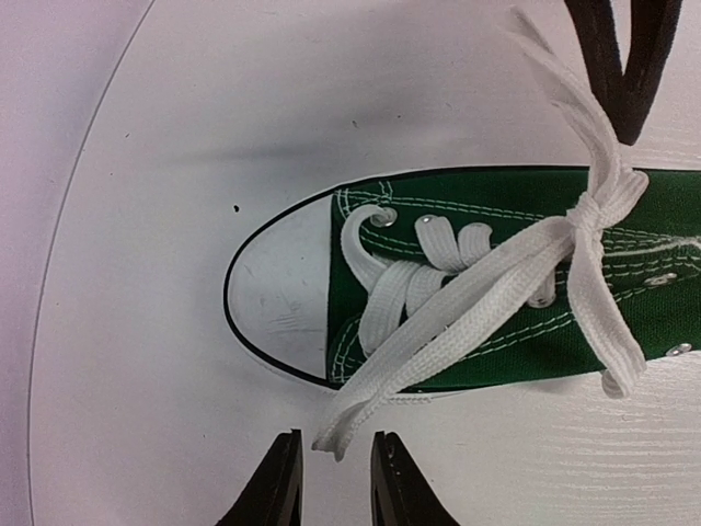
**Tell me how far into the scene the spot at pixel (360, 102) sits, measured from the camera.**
It's roughly 192mm from the lens.

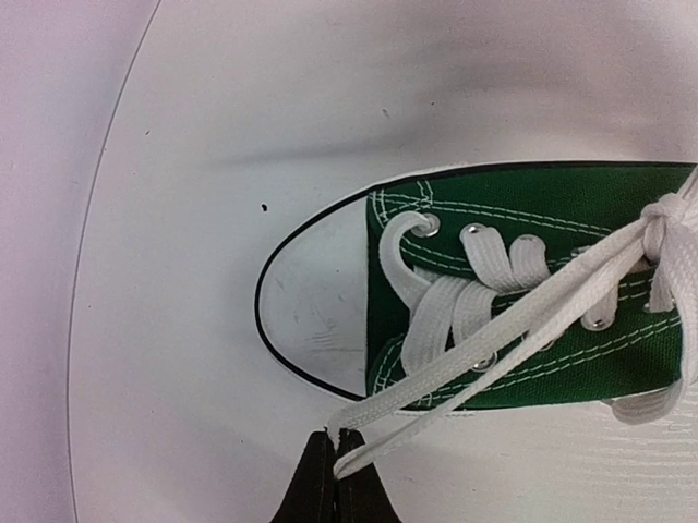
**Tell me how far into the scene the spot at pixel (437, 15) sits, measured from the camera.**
It's roughly 166mm from the lens.

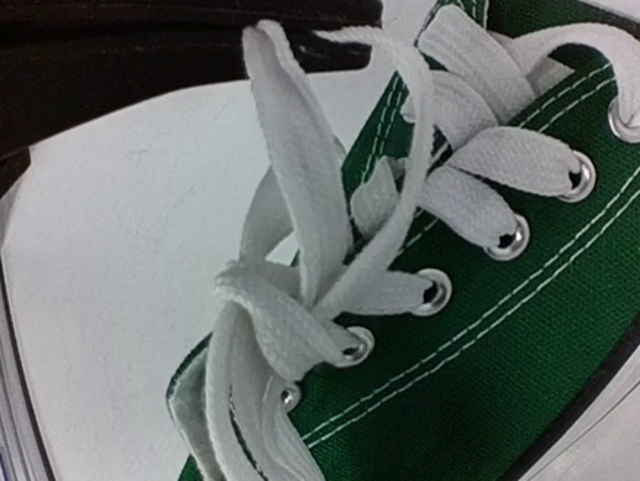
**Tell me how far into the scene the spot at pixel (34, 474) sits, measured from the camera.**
It's roughly 284mm from the lens.

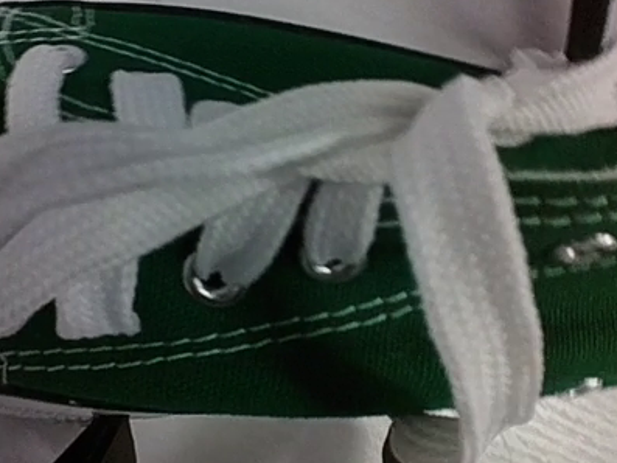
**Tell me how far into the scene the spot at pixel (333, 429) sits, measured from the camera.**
It's roughly 116mm from the lens.

